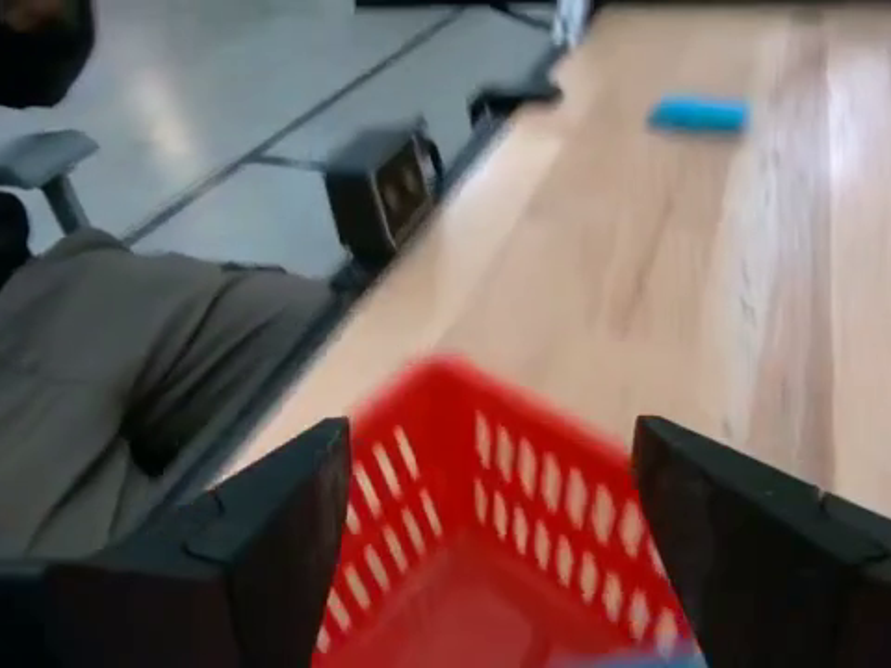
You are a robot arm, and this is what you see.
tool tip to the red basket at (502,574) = 7.5 cm
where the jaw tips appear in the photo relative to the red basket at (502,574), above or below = above
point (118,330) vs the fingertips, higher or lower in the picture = higher
